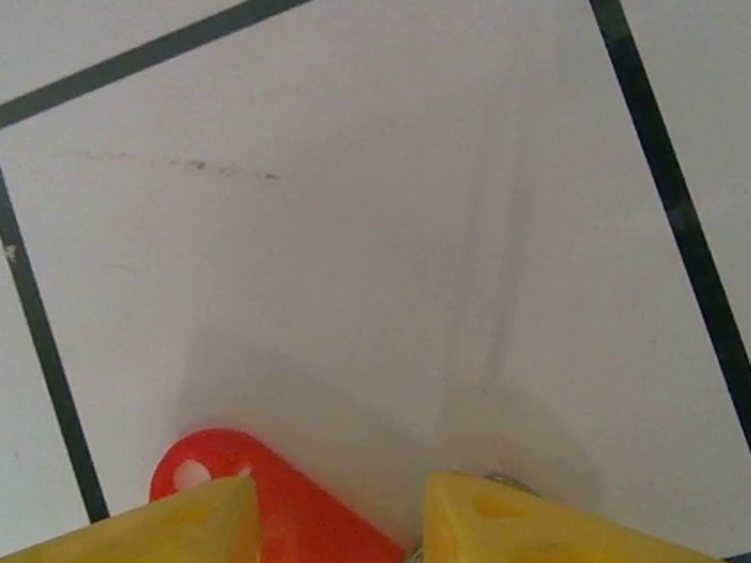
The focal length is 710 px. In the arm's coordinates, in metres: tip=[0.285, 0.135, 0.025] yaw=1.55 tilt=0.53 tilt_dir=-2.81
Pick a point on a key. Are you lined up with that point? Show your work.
Key: pixel (292, 547)
Where the gripper would land: (359, 477)
Error right in the image ≈ -0.010 m
Error up in the image ≈ -0.010 m
Image right, in the arm's axes = (cos(yaw), sin(yaw)) = (cos(1.55), sin(1.55)) = (0.021, 1.000)
Image up, in the arm's axes = (-sin(yaw), cos(yaw)) = (-1.000, 0.021)
Move = error right × image right + error up × image up = -0.010 × (0.021, 1.000) + (-0.010) × (-1.000, 0.021) = (0.010, -0.010) m
Target = tip + move = (0.285, 0.135) + (0.010, -0.010) = (0.295, 0.125) m
Length of the move = √(0.010² + (-0.010)²) = 0.014 m
Lined up (within 0.02 m)? 0.014 < 0.02, so yes
